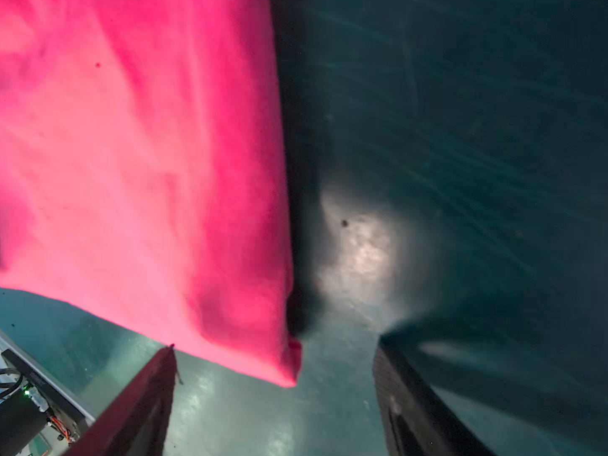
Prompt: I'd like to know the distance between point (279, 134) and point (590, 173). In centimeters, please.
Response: 6.4 cm.

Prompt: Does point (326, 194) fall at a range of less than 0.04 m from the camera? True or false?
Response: False.

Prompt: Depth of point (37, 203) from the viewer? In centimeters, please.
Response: 10.3 cm.

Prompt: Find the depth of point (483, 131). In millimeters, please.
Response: 65 mm.

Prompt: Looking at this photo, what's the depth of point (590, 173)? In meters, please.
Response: 0.062 m.

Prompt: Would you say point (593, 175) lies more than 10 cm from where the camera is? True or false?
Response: False.

